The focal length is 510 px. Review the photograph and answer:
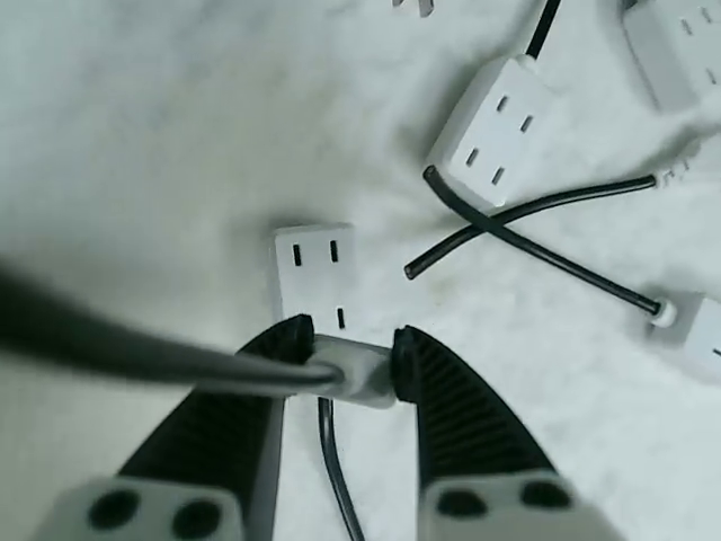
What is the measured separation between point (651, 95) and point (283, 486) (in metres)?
0.217

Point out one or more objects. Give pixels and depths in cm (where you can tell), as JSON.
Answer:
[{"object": "black cord", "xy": [159, 353]}, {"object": "outlet block", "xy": [306, 265], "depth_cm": 18.6}]

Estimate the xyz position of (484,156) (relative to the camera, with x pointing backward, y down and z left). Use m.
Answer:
(-0.185, -0.039, -0.047)

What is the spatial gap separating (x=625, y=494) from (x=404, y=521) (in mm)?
100

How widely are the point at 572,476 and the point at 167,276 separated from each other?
180mm

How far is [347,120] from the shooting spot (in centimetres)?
19.3

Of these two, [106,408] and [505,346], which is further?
[505,346]

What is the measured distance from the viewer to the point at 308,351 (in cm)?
12.9

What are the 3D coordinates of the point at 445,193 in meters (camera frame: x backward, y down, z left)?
(-0.183, -0.025, -0.033)

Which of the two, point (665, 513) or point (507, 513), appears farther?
point (665, 513)

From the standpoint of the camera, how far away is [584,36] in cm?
21.4

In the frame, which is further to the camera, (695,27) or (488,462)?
(695,27)

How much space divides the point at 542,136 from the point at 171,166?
5.34 inches

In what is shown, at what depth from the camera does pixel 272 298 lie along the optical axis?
7.23 inches

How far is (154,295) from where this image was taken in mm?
173

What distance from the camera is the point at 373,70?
0.642 feet

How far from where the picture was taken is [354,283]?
0.191m

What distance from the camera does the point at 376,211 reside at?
19.5 cm
